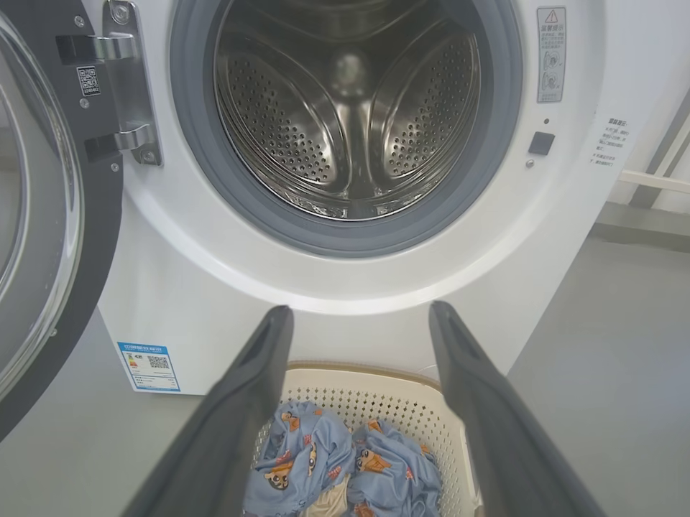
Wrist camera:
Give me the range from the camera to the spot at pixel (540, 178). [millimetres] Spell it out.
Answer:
Three hundred sixty-eight millimetres
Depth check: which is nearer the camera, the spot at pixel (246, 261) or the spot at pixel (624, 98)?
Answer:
The spot at pixel (624, 98)
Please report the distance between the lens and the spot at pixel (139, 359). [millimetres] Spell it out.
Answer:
Five hundred twelve millimetres
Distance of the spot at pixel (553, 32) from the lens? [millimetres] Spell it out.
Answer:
Two hundred eighty-nine millimetres
